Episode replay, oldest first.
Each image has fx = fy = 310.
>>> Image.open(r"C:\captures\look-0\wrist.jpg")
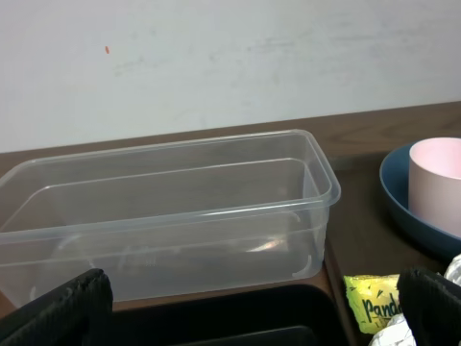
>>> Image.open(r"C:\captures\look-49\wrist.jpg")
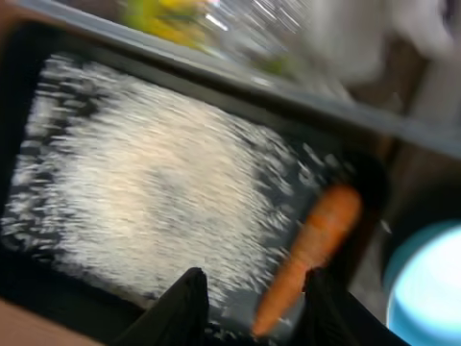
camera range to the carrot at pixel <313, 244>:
205 mm.
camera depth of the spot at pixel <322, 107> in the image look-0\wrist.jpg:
595 mm.
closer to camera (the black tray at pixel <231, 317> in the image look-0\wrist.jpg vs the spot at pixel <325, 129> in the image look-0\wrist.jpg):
The black tray at pixel <231, 317> in the image look-0\wrist.jpg.
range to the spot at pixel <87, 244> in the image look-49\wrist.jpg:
255 mm.
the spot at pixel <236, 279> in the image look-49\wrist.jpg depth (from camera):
238 mm.
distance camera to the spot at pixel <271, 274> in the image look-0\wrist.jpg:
277 mm.
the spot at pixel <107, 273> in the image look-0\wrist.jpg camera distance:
262 mm.
